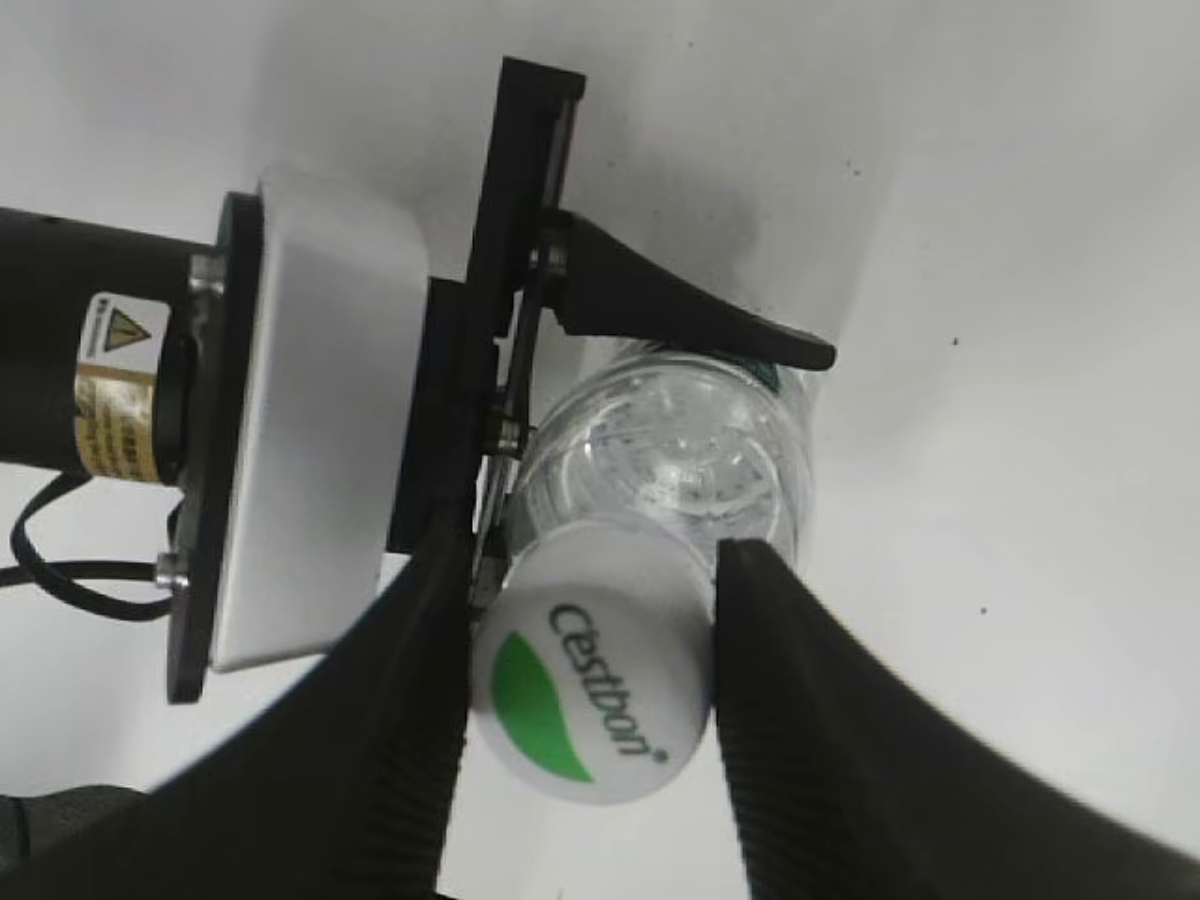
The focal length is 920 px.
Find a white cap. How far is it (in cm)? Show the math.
Position in the image: (593, 642)
Edge pixels: (592, 520), (592, 801)
Span in pixels = 801 - 520 = 281 px
True span: about 3.4 cm
Depth = focal length * true span / span in pixels = 920 * 3.4 / 281 = 11.1 cm
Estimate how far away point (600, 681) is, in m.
0.108
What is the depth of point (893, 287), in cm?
26.1
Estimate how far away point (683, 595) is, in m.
0.111
